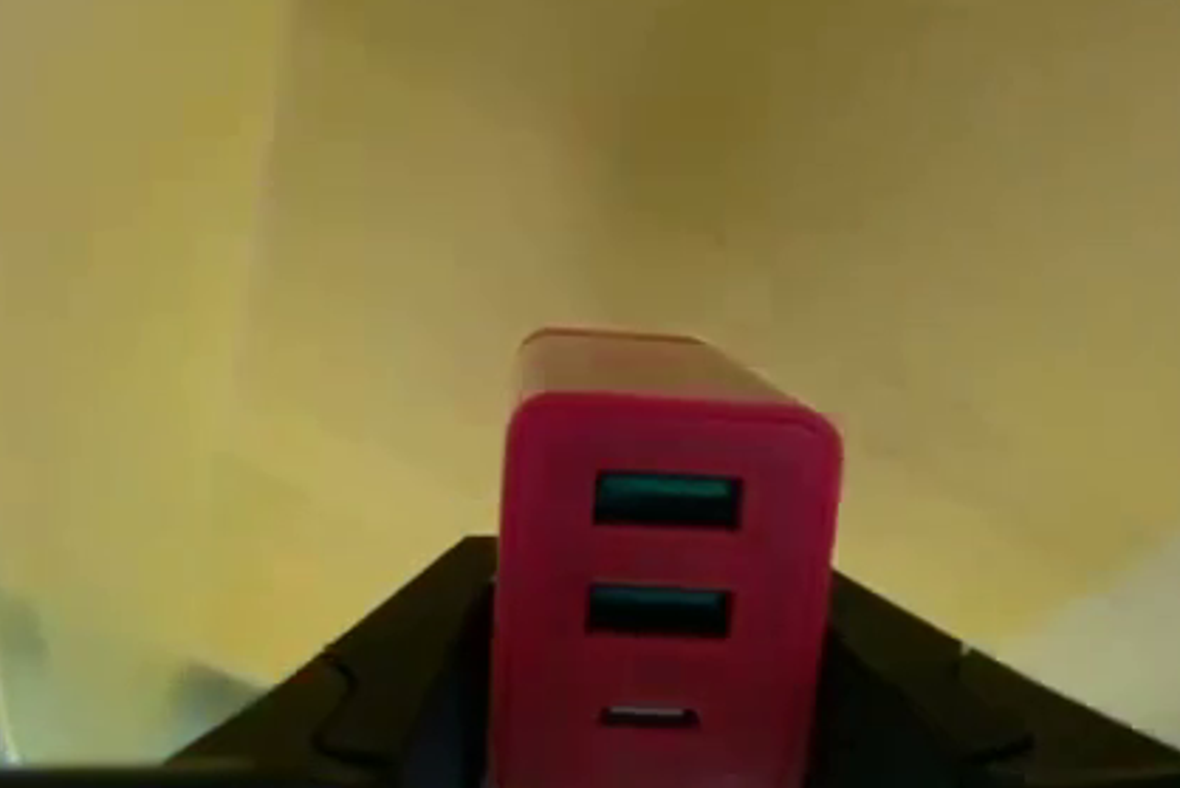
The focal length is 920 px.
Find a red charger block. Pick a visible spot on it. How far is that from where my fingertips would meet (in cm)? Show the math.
Where the fingertips would meet: pixel (628, 575), depth ≈ 10.9 cm
Red charger block: pixel (650, 619), depth ≈ 7.8 cm
Forward = object depth − fingertip depth = 7.8 − 10.9 = -3.1 cm
Right of the fingertips ≈ -0.1 cm
Down from the fingertips ≈ -0.1 cm
Distance = √(forward² + right² + down²) = √((-3.1)² + (-0.1)² + (-0.1)²) = 3.1 cm
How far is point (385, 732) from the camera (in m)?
0.062
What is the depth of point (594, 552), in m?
0.076
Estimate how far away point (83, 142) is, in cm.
13.4
